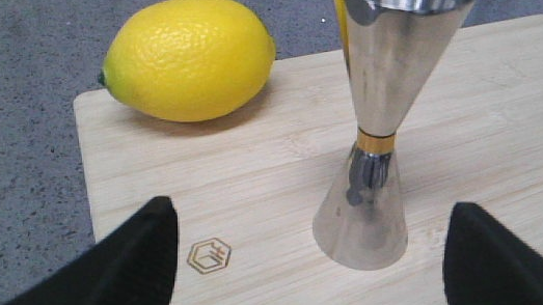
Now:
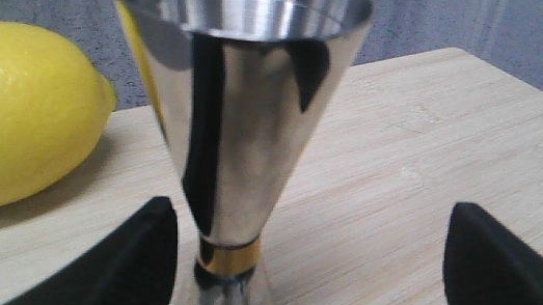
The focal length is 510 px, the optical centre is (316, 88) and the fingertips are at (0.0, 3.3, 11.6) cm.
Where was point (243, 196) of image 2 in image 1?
[392, 102]
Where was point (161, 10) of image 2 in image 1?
out of view
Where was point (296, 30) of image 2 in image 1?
[426, 4]
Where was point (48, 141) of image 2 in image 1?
[240, 78]
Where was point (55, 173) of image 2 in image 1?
[241, 100]
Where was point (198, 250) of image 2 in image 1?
[356, 137]
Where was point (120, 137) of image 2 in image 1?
[274, 80]
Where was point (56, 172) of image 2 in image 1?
[242, 100]
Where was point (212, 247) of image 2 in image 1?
[365, 135]
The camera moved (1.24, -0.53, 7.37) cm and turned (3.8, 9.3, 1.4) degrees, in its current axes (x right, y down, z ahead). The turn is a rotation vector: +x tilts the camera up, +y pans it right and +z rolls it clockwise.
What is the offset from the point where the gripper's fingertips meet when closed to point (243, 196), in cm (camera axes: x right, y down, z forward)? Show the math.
In image 1: (392, 102)
Lens distortion: small
Without the rotation = (392, 102) rotated by (-3.8, -9.3, -1.4) degrees = (310, 135)
Parallax in x = 310 - 243 = 67 px
Pixels from centre = 310 - 316 = -6 px
Depth = (focal length · move right - pixels from centre · move ahead) / parallax = (510 · 1.24 - (-6) · 7.37) / 67 = (632.4 - (-44.22)) / 67 = 676.62 / 67 = 10.1 cm
Right of the camera = (x - centre x) · depth / focal length = (243 - 316) · 10.1 / 510 = -1.4 cm
Down from the camera = (y - centre y) · depth / focal length = (196 - 88) · 10.1 / 510 = 2.1 cm
From the fingertips = (right, down, depth) - fingertips = (-1.4, 2.1, 10.1) - (0.0, 3.3, 11.6) = (-1.4, -1.2, -1.5) cm
Between the fingers? maybe
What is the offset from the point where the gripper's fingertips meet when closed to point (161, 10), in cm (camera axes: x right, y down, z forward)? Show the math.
In image 1: out of view, so can't triangulate
Depth by eye ≈ 9.7 cm
Right of the camera = (x - centre x) · depth / focal length = (161 - 316) · 9.7 / 510 = -2.9 cm
Down from the camera = (y - centre y) · depth / focal length = (10 - 88) · 9.7 / 510 = -1.5 cm
From the fingertips = (right, down, depth) - fingertips = (-2.9, -1.5, 9.7) - (0.0, 3.3, 11.6) = (-2.9, -4.8, -1.9) cm
Between the fingers? no
